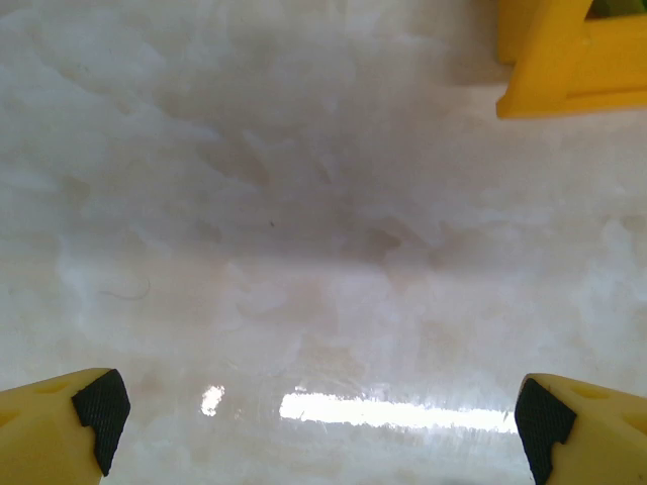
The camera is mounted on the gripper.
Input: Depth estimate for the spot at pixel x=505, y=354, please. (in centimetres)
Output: 15.8
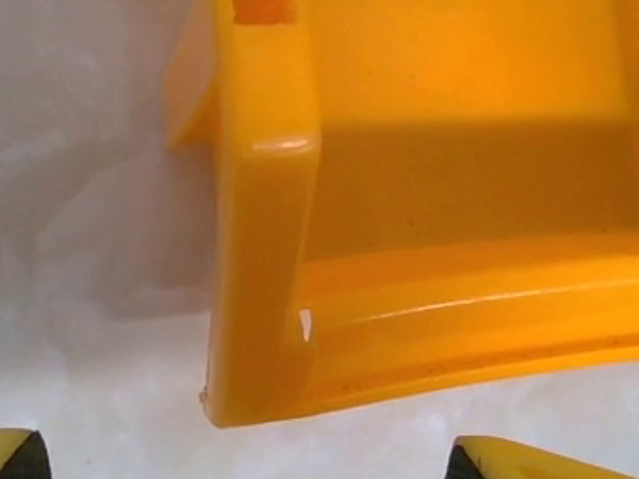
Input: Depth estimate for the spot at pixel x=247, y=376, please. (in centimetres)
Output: 11.2
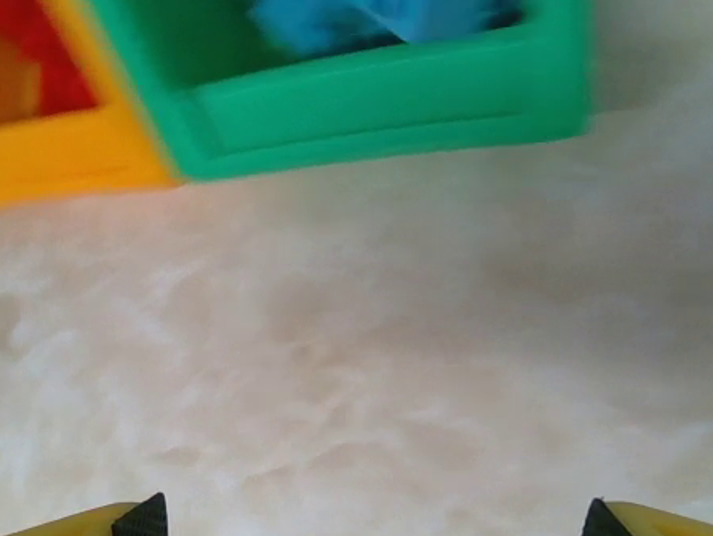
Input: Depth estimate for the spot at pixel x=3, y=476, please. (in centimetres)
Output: 25.2
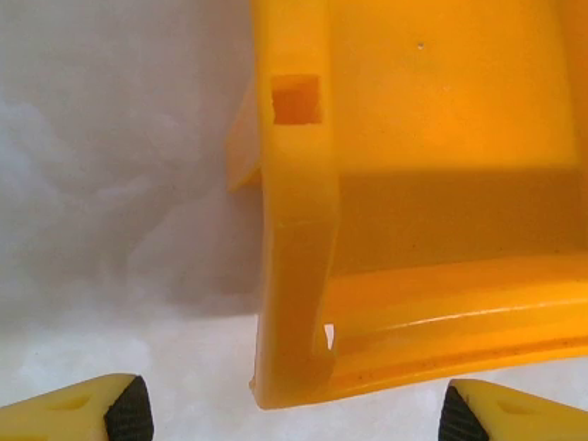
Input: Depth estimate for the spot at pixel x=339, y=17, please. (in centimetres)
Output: 15.8
